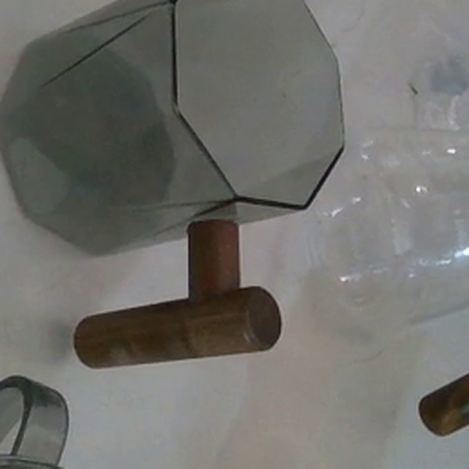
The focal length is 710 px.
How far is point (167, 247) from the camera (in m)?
0.313
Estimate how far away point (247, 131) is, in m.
0.216
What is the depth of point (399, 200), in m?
0.395
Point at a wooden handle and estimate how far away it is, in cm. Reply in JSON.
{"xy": [238, 321], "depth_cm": 20.6}
